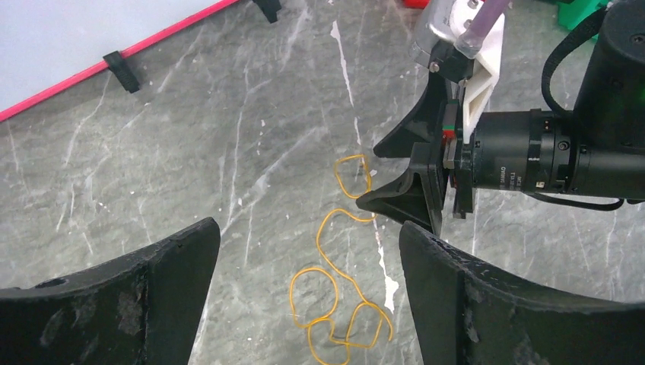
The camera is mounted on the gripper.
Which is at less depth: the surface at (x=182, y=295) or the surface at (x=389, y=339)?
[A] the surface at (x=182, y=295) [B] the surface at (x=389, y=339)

A

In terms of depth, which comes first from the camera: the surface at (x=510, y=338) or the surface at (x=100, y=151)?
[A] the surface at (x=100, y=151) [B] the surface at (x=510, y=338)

B

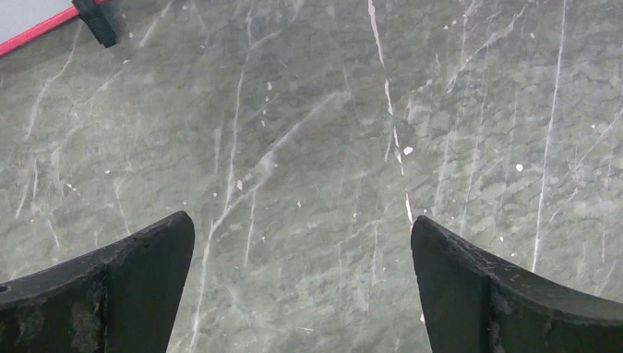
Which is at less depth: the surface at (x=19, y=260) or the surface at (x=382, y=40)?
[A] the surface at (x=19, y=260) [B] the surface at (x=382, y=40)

A

